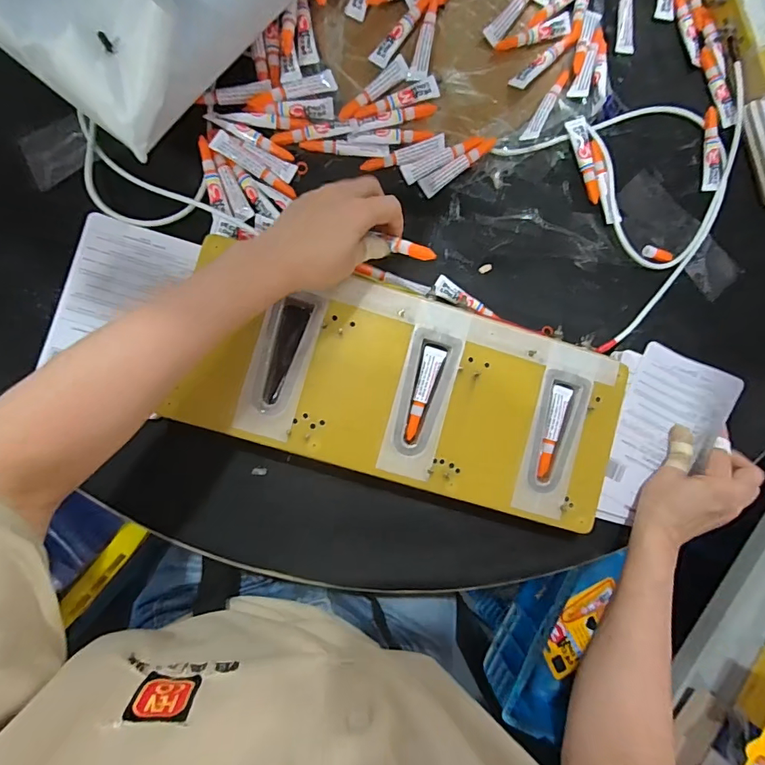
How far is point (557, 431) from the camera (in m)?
0.419
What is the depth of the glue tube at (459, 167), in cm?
45.2
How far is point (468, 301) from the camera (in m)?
0.438
